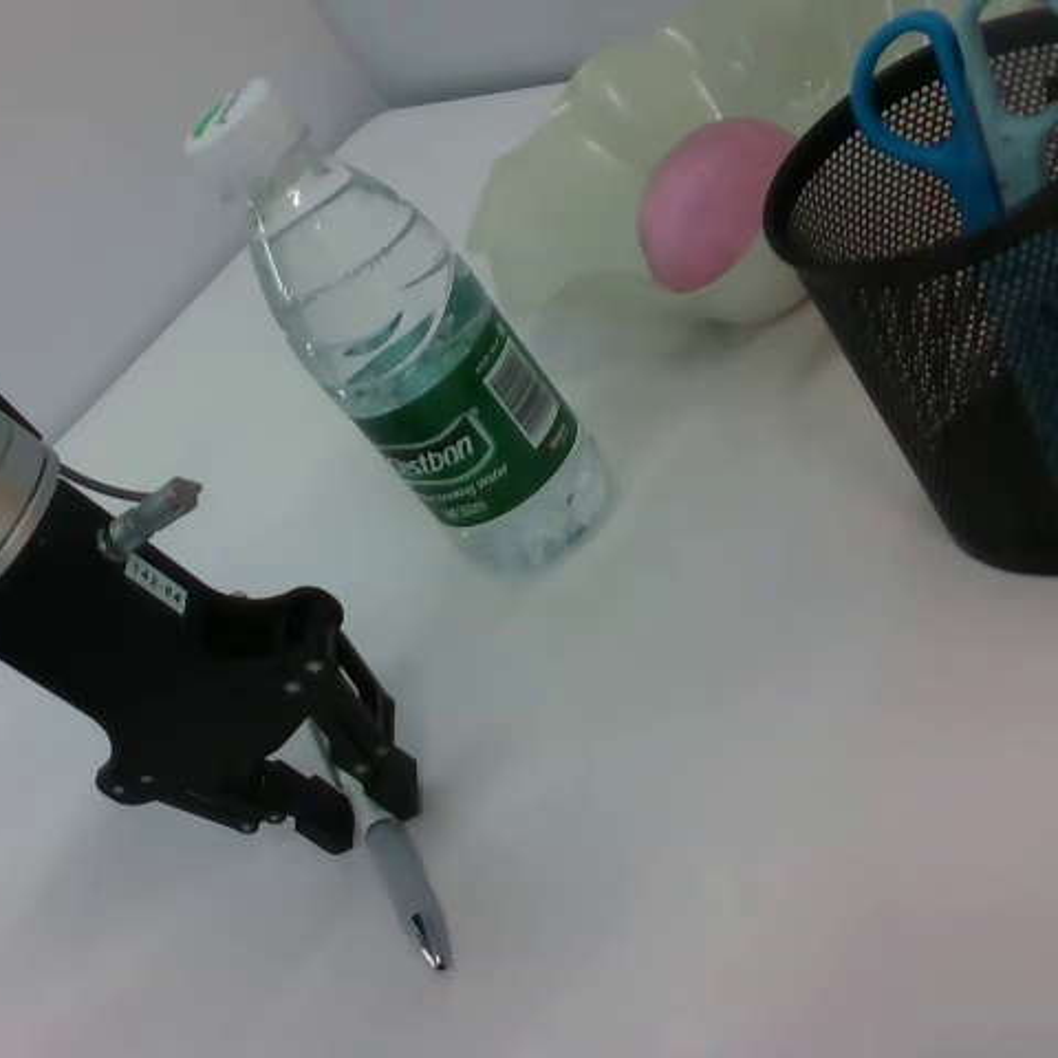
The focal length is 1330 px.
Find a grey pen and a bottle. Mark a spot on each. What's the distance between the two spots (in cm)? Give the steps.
Grey pen: at (384, 836), depth: about 40.1 cm
Bottle: at (384, 314), depth: about 39.6 cm
Difference in the image plane: about 15.6 cm
Depth difference = 40.1 - 39.6 = 0.5 cm
Distance = sqrt(difference in the image plane^2 + depth difference^2) = sqrt(15.6^2 + 0.5^2) = 15.6 cm
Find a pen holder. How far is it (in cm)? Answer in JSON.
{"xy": [942, 318], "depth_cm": 27.7}
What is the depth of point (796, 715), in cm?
34.1
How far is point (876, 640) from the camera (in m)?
0.342
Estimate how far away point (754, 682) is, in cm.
35.7
